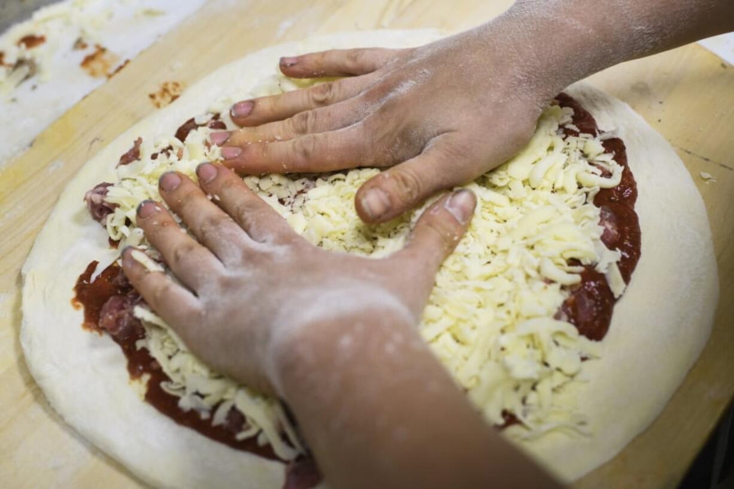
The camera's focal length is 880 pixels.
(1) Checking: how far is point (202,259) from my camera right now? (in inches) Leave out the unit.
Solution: 17.8
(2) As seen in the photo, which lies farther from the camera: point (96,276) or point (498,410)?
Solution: point (96,276)
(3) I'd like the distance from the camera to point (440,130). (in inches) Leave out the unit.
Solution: 18.8
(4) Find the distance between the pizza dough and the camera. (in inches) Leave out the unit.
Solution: 17.6
